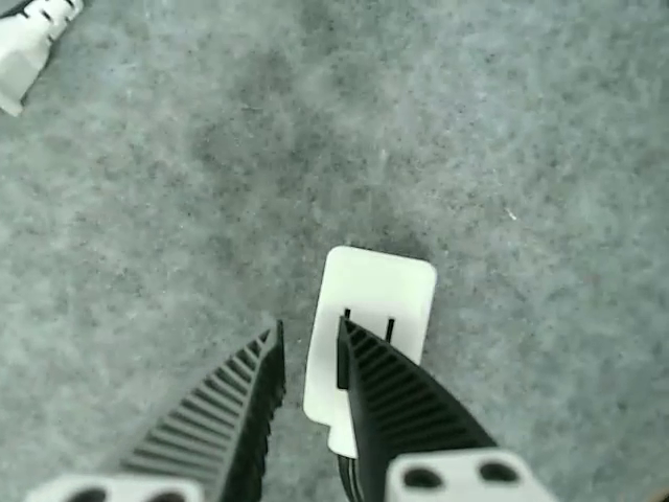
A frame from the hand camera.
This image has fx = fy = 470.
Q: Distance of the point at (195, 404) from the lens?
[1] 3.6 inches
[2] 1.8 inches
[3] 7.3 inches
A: 1
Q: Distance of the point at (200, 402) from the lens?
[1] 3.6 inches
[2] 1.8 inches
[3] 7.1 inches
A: 1
